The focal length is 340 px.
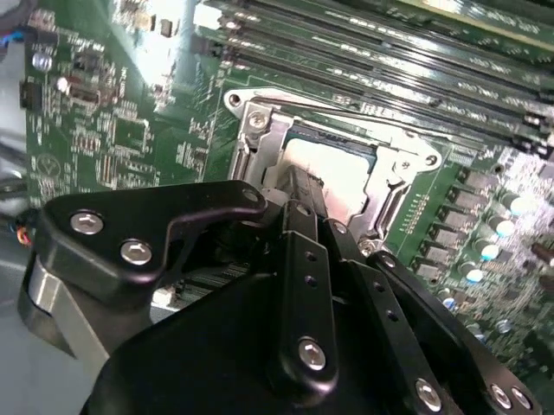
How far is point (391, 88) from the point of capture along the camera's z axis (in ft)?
0.483

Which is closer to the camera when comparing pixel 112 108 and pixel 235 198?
pixel 235 198

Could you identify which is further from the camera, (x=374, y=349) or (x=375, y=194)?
(x=375, y=194)

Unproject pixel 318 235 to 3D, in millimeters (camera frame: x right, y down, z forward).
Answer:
(15, 11, 125)

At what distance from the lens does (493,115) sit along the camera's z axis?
148 millimetres

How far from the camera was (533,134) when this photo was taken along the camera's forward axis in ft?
0.475

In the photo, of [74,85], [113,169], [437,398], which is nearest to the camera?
[437,398]

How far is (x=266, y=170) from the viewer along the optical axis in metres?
0.162

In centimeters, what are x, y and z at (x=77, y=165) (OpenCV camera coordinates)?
(-10.1, -2.0, 17.3)

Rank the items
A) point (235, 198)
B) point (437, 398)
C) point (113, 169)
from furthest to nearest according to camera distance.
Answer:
point (113, 169)
point (235, 198)
point (437, 398)

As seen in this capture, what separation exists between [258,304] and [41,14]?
15.8 cm

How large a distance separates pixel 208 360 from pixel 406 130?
0.132 m

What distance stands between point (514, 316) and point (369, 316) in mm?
161

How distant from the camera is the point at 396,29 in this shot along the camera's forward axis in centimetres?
13.8

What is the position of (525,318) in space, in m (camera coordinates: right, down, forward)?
(0.143, 0.065, 0.193)

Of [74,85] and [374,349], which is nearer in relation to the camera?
[374,349]

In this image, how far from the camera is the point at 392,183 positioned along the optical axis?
161mm

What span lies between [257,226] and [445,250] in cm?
10.8

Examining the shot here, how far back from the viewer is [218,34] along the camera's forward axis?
0.134m

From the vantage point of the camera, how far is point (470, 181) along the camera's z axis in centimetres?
15.7

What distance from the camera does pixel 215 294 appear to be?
0.078 meters

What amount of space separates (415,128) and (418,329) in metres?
0.091

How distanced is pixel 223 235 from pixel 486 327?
6.98 inches
